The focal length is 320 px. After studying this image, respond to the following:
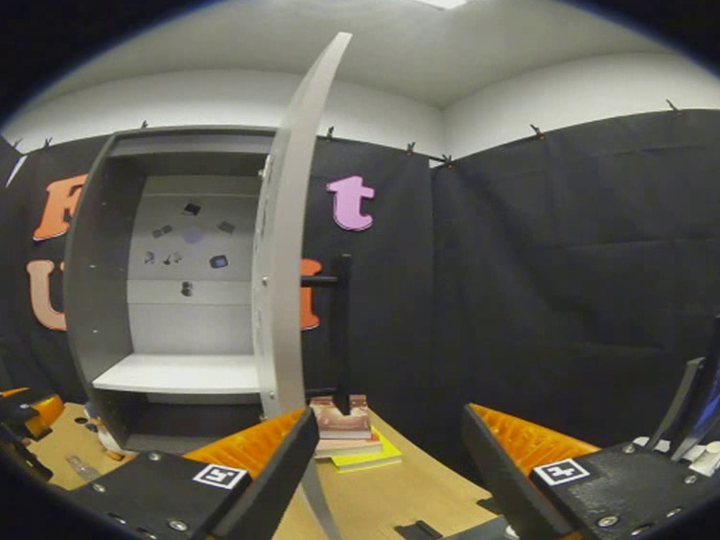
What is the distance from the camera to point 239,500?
0.06 metres

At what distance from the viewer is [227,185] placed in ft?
2.54

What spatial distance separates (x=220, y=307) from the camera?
0.75 meters

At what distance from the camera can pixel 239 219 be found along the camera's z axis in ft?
2.58

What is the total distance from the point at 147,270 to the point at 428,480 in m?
0.87

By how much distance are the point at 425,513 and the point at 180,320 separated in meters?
0.75

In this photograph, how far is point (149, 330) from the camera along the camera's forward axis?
2.166 ft

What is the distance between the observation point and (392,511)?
36.3 cm

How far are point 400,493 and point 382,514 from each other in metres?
0.07

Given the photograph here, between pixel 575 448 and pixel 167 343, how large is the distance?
34.15 inches

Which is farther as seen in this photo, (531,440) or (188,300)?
(188,300)

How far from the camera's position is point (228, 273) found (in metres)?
0.76

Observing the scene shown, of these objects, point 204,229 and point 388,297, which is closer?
point 204,229

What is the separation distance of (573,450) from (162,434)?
82.9cm

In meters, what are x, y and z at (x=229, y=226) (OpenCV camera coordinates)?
(-0.357, -0.138, 0.773)

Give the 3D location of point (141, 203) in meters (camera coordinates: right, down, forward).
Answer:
(-0.601, -0.219, 0.661)

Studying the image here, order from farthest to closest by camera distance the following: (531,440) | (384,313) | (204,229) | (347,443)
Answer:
(384,313) > (204,229) > (347,443) > (531,440)

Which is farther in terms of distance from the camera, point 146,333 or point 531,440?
point 146,333

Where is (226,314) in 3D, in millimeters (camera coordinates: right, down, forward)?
(-360, 127, 755)

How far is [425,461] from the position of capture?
52.9 cm

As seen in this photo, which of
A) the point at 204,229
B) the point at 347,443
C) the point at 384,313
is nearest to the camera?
the point at 347,443

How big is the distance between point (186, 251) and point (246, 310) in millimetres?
246

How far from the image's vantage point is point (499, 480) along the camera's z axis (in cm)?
7.4
